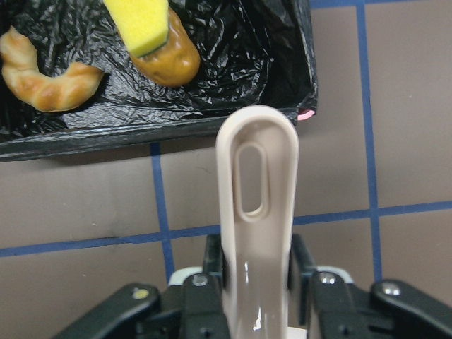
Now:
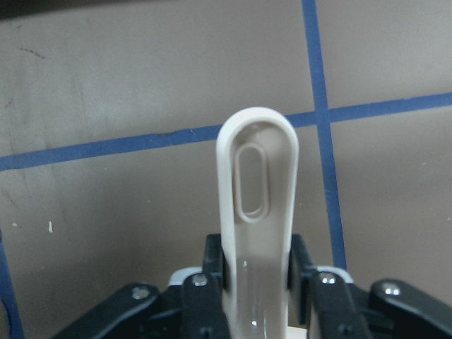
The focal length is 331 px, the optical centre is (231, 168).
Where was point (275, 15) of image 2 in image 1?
[348, 151]
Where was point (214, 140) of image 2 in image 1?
[306, 225]
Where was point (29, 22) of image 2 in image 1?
[203, 152]
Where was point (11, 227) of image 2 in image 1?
hidden
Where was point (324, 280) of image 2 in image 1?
on the gripper
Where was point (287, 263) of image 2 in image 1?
moved
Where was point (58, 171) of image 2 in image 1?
hidden
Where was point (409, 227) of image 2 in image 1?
[427, 285]
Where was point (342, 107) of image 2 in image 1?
[387, 207]
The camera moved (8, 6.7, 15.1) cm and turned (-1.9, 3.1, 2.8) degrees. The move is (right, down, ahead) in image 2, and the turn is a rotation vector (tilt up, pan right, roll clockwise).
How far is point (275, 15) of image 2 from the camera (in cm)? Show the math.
Match in image 1: (348, 151)
Lens distortion: small
With the camera's turn undone = (348, 151) rotated by (1.9, -3.1, -2.8) degrees = (327, 135)
Disparity in y = 135 − 15 = 120 px
Pixels from centre = 135 − 168 = -33 px
Depth = (focal length × move down − pixels from centre × move ahead) / disparity = (331 × 6.7 − (-33) × 15.1) / 120 = (2217.7 − (-498.3)) / 120 = 2716 / 120 = 22.6 cm
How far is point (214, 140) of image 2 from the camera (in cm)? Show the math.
Match in image 1: (306, 225)
Lens distortion: small
With the camera's turn undone = (306, 225) rotated by (1.9, -3.1, -2.8) degrees = (289, 210)
Disparity in x = 289 − 214 = 75 px
Pixels from centre = 289 − 231 = 58 px
Depth = (focal length × move right − pixels from centre × move ahead) / disparity = (331 × 8 − 58 × 15.1) / 75 = (2648 − 875.8) / 75 = 1772.2 / 75 = 23.6 cm
